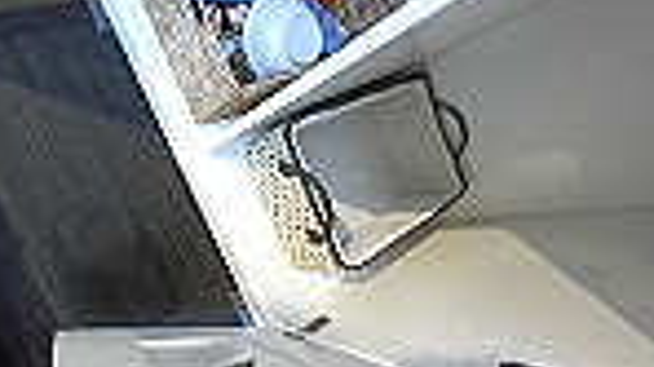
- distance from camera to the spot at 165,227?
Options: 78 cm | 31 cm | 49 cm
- 78 cm
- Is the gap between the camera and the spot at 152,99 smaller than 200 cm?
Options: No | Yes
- Yes
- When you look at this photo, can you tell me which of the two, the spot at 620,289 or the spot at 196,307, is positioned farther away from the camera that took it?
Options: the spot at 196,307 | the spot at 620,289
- the spot at 196,307
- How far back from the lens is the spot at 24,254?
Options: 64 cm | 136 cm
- 64 cm
